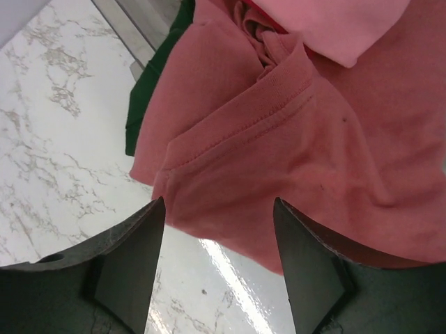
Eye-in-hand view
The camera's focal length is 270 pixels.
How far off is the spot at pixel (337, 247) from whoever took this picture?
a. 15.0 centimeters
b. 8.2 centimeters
b
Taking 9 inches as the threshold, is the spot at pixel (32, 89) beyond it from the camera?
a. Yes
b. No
a
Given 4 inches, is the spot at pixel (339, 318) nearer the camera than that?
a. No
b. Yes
b
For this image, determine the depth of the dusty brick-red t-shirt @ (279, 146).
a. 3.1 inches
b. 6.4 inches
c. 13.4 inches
b
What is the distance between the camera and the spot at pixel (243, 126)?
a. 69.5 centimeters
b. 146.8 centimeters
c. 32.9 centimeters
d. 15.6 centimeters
d
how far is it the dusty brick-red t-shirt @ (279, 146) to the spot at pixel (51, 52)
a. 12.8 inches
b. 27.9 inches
a
